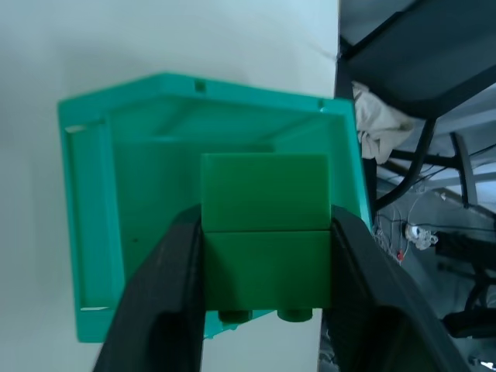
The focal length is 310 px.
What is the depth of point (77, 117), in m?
0.144
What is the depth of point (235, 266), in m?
0.077
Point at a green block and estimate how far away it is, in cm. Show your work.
Location: (267, 191)
Edge pixels: (203, 193), (329, 191)
Size in the image = sqrt((329 - 203)^2 + (193 - 191)^2) = 126 px
True size ≈ 3.2 cm
Depth = focal length * true size / size in the image = 310 * 3.2 / 126 = 7.9 cm
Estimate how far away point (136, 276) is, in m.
0.062
